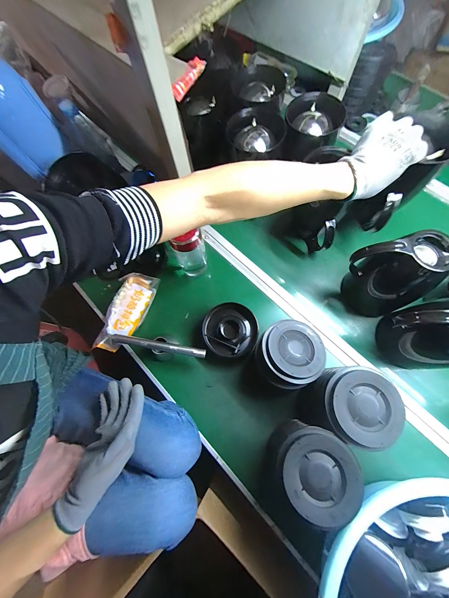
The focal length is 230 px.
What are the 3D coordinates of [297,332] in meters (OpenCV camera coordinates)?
(0.141, 0.065, 0.440)

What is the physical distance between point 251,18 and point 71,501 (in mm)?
1264

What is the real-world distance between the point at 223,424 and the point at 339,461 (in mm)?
231

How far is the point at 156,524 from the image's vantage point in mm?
341

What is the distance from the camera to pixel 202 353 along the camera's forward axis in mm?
471

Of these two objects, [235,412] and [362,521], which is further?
[235,412]

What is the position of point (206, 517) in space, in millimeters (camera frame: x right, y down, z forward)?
(-36, 444, 462)

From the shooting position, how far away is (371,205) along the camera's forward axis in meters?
0.524

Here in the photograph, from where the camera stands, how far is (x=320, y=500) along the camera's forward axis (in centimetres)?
32.6

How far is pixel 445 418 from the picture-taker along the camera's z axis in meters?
0.498

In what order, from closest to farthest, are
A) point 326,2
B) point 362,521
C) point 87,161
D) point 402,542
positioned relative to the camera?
point 362,521
point 402,542
point 87,161
point 326,2

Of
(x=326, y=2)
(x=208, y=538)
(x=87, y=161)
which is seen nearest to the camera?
(x=87, y=161)

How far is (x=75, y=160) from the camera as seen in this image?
48.2cm

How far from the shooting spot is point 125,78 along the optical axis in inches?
16.09

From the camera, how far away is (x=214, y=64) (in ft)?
1.837

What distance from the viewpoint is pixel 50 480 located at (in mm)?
393

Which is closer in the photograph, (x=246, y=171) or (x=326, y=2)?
(x=246, y=171)

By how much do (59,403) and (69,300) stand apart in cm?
68.4

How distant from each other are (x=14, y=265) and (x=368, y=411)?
472 millimetres

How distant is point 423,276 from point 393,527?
41.0 centimetres

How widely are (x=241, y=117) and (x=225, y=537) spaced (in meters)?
0.904

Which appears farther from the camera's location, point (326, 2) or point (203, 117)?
point (326, 2)

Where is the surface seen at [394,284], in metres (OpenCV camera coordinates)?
(0.328, -0.027, 0.441)
